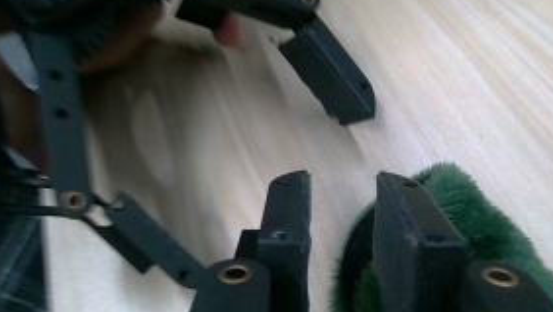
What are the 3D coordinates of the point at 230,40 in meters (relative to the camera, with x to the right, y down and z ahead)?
(-0.019, -0.048, 0.179)

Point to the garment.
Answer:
(506,236)

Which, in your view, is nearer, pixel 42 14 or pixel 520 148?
pixel 42 14

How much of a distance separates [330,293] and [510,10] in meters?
0.156

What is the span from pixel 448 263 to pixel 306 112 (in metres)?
0.120

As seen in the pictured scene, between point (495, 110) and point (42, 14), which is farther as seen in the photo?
point (495, 110)

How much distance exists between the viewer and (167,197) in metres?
0.170

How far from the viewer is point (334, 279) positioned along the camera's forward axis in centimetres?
13.8

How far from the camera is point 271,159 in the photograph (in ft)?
0.564

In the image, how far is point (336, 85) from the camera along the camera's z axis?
157 millimetres

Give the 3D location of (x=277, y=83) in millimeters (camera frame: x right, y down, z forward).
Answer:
(1, -32, 193)

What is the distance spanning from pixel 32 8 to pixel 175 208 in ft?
0.270

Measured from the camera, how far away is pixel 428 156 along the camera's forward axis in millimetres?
161

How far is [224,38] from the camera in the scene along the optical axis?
0.177 m

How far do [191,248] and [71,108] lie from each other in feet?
0.213

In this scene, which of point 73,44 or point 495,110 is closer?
point 73,44

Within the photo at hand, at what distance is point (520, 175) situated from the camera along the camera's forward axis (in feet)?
0.492

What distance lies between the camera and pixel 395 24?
0.660 feet
